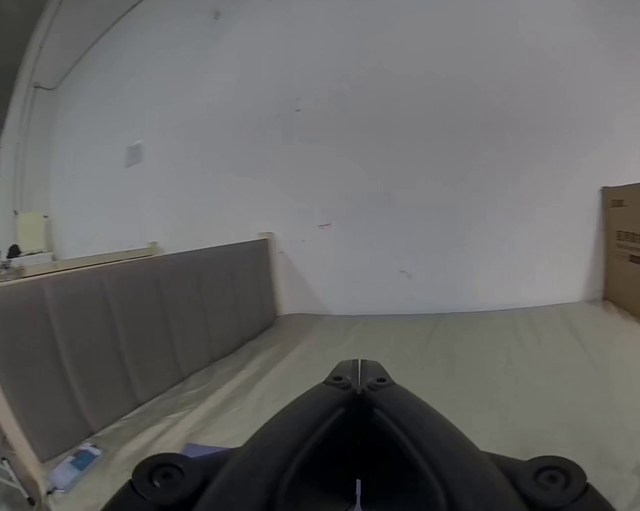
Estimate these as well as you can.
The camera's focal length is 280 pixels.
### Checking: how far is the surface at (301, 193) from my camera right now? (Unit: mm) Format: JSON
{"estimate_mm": 1236}

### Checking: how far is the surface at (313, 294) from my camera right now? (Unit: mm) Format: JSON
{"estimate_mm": 1281}

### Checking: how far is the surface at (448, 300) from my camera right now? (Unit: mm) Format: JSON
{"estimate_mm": 1071}

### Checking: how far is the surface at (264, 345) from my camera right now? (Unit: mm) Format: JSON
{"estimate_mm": 949}

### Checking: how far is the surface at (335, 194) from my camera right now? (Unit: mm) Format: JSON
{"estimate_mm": 1183}

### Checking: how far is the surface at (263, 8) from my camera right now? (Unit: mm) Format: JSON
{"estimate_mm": 1180}

